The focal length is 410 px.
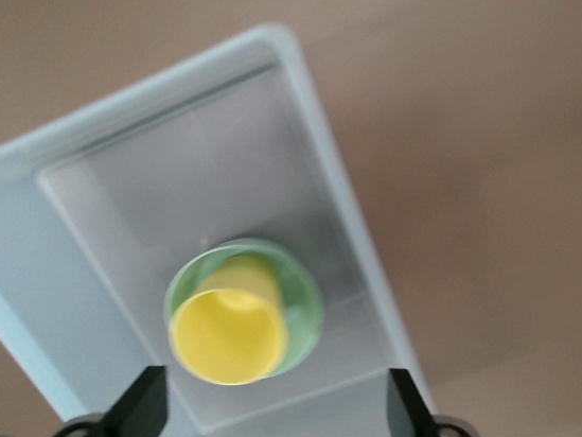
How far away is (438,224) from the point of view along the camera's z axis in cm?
34.6

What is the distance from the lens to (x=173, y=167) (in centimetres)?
33.7

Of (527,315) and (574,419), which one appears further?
(574,419)

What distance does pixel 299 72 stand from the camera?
1.014ft

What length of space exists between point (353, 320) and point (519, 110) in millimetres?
226

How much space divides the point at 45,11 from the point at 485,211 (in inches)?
14.67

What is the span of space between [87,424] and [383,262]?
0.28 m

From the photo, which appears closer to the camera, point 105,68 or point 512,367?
point 105,68

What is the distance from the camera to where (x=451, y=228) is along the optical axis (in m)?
0.35

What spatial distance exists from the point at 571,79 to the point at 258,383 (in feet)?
1.25

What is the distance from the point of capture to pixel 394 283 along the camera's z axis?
1.202 feet

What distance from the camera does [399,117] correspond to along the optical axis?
1.043 feet

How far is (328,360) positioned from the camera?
0.40 m

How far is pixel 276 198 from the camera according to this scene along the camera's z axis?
1.123 feet

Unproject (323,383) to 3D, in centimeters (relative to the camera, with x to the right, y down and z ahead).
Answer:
(3.3, 16.4, 40.5)

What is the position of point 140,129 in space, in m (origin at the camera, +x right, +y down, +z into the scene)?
(-0.118, -0.070, 0.327)

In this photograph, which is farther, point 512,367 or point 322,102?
point 512,367

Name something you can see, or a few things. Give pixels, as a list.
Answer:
- clear bin (89,165)
